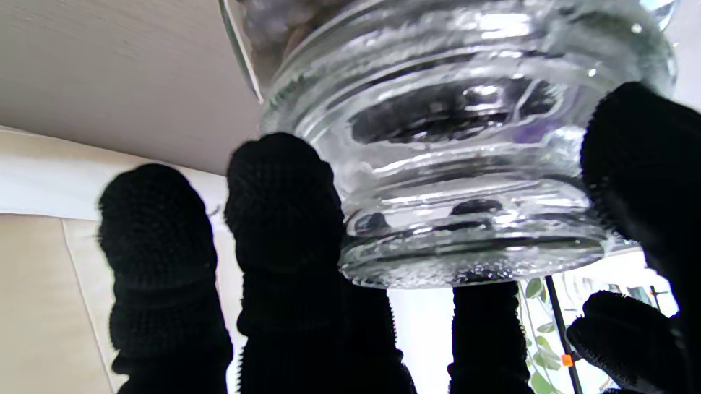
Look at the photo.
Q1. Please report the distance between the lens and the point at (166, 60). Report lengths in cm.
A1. That's 26.4 centimeters.

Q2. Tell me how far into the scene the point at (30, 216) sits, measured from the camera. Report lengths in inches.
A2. Looks like 12.6 inches.

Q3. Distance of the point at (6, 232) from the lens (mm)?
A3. It's about 306 millimeters away.

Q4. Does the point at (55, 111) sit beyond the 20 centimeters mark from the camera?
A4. Yes.

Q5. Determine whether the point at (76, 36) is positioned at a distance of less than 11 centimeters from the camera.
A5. No.

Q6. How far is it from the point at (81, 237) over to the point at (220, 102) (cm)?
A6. Looks like 17.3 centimeters.

